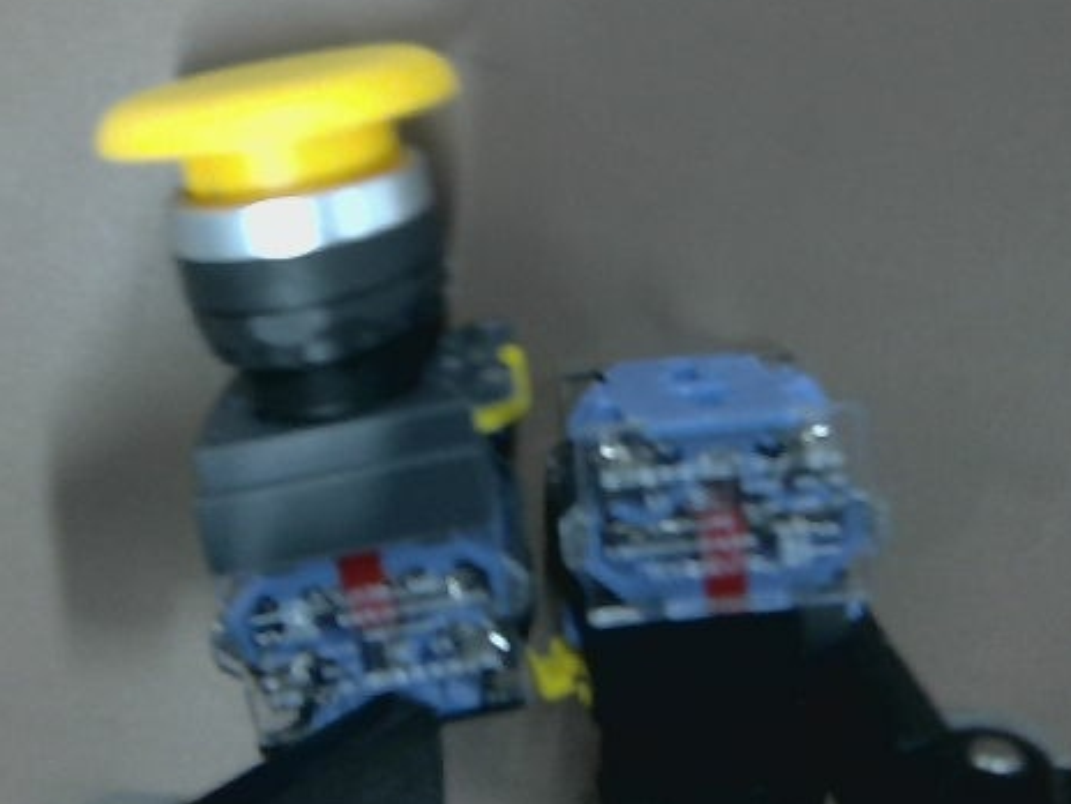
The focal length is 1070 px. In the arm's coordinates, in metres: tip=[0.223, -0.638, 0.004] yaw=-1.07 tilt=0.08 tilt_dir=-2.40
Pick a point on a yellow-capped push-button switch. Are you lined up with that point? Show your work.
Yellow-capped push-button switch: at (296, 123)
Going straight down, the gripper lands at: (598, 648)
Offset right in the image ≈ -0.039 m
Offset up in the image ≈ 0.079 m
Image right, in the arm's axes = (cos(yaw), sin(yaw)) = (cos(-1.07), sin(-1.07)) = (0.480, -0.877)
Image up, in the arm's axes = (-sin(yaw), cos(yaw)) = (0.877, 0.480)
Move = offset right × image right + offset up × image up = -0.039 × (0.480, -0.877) + 0.079 × (0.877, 0.480) = (0.051, 0.072) m
Target = tip + move = (0.223, -0.638) + (0.051, 0.072) = (0.274, -0.566) m
Distance to move = √(0.051² + 0.072²) = 0.088 m
Lined up (within 0.02 m)? 0.088 ≥ 0.02, so no
